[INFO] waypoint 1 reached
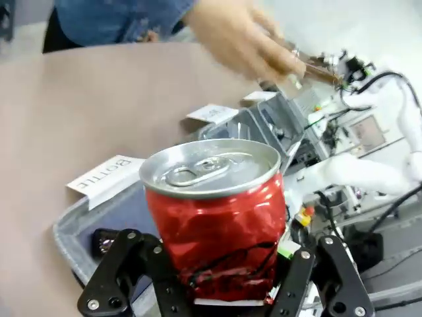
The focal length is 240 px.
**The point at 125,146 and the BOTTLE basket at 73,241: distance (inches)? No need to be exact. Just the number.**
9

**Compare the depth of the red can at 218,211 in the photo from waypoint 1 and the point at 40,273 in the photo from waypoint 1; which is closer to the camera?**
red can at 218,211 in the photo from waypoint 1

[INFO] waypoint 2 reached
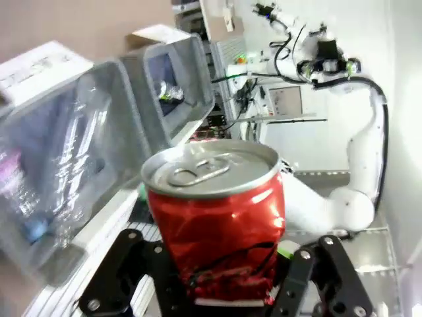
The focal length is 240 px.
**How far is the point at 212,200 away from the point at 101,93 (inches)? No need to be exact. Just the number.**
15

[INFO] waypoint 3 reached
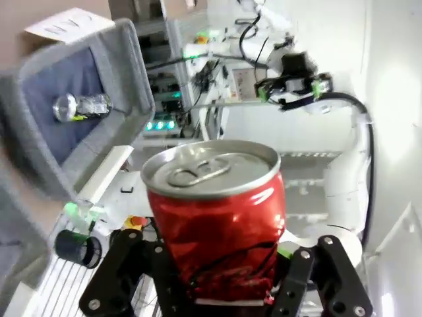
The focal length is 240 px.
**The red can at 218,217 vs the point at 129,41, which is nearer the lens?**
red can at 218,217

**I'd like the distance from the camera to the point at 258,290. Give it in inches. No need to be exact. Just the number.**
4

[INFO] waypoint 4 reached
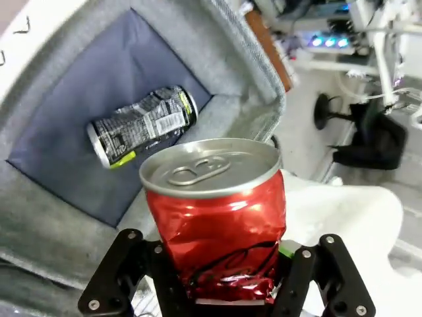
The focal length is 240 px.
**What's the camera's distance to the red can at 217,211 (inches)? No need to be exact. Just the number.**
4

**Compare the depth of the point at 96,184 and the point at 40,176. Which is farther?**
point at 96,184

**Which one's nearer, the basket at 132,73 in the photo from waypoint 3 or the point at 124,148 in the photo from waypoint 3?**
point at 124,148 in the photo from waypoint 3

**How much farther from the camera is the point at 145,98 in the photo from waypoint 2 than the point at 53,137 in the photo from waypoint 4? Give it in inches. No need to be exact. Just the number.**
9

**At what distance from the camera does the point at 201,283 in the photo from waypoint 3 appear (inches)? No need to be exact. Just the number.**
4

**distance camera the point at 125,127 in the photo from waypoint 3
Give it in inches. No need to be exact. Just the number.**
20

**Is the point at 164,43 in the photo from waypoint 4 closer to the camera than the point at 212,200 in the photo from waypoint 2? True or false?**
False.

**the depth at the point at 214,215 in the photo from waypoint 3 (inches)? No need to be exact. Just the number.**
3

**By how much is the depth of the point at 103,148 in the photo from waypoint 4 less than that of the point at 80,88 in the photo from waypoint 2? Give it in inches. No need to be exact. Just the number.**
5

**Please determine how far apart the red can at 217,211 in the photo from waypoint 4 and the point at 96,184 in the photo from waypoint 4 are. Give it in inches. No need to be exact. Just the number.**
9

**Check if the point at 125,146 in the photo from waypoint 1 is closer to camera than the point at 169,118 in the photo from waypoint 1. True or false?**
True.

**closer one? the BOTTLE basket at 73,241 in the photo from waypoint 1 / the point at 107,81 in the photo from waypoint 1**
BOTTLE basket at 73,241 in the photo from waypoint 1

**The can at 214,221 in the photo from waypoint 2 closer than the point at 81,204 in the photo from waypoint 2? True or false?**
True.

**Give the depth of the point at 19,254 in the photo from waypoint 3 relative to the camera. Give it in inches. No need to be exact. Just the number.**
9

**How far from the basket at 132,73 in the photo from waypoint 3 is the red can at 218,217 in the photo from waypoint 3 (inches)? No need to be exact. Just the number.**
20

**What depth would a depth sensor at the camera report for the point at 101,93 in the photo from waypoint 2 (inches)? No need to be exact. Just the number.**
15

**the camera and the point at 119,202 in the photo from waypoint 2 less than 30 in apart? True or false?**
True.

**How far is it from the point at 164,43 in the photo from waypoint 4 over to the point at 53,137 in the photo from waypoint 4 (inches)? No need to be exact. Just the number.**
7

